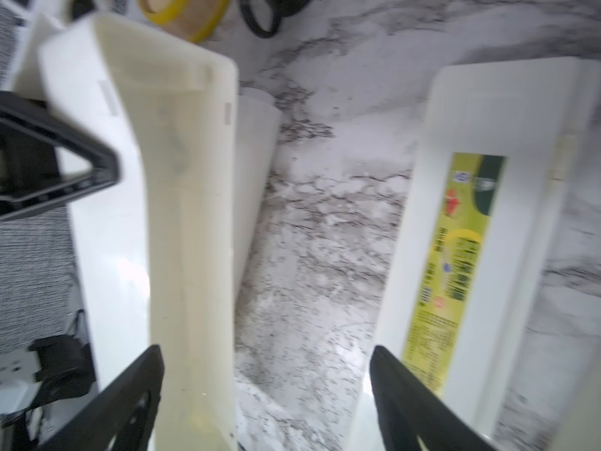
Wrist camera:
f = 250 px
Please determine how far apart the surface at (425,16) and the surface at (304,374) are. Around 358 mm, point to point.
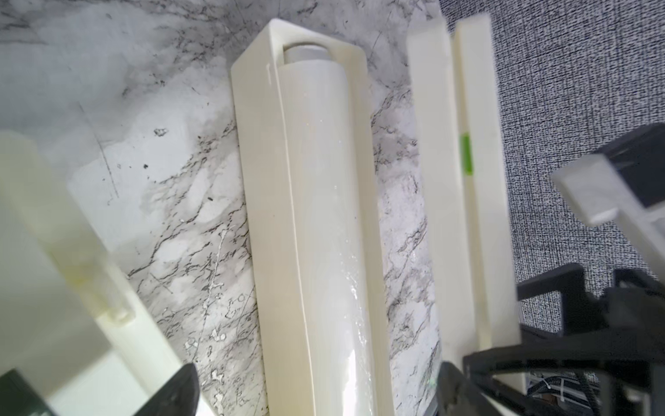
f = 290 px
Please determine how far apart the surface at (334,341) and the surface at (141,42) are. Around 220 mm, point to point.
